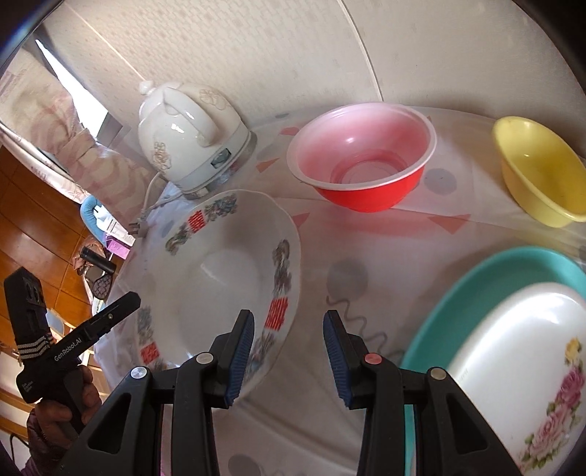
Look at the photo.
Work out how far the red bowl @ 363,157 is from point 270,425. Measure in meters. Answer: about 0.229 m
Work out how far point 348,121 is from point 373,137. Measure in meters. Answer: about 0.026 m
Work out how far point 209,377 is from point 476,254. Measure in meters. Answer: about 0.165 m
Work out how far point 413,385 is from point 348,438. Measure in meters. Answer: about 0.072 m
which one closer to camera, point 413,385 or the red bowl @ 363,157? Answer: point 413,385
